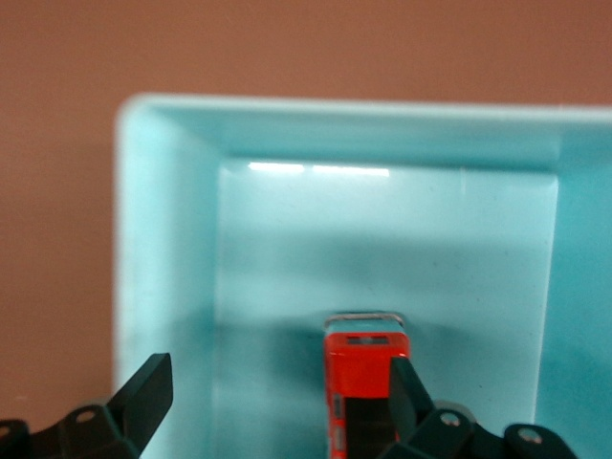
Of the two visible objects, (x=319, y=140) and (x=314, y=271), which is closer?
(x=319, y=140)

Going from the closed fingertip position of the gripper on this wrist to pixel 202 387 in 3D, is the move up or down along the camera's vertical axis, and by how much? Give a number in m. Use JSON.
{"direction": "down", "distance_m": 0.044}

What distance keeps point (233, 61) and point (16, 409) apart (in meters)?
0.299

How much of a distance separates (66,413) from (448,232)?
11.98 inches

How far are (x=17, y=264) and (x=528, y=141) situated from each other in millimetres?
333

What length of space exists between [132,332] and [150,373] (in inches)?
1.64

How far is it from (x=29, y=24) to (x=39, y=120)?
0.064 meters

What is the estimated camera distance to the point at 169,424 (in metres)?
0.203

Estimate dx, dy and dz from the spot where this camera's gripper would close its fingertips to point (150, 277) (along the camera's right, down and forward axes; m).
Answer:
(-0.065, -0.037, 0.013)

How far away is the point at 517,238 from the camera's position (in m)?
0.237

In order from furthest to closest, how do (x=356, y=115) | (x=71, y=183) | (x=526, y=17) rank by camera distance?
(x=71, y=183)
(x=526, y=17)
(x=356, y=115)

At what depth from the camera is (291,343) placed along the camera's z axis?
255 millimetres

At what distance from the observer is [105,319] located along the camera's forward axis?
264 millimetres

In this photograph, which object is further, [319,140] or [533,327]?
[533,327]

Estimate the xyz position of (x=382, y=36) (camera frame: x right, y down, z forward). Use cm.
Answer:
(4.7, -12.4, 23.4)

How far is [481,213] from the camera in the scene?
237 mm

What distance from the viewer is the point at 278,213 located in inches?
9.78

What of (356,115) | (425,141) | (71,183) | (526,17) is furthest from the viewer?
(71,183)

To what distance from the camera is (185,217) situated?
0.674ft

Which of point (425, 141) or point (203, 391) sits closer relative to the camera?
point (425, 141)

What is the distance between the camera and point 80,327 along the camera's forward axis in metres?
0.266

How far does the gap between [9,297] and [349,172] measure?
0.861 ft

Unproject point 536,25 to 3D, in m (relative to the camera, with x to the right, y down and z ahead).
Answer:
(0.141, -0.127, 0.226)

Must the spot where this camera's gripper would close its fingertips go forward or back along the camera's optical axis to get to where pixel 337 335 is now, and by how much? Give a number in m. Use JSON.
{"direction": "forward", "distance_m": 0.050}

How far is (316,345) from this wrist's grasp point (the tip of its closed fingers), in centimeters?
9.3

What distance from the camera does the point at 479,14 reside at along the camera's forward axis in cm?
22.9

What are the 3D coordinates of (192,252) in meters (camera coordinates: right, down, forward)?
(-0.068, 0.013, 0.218)
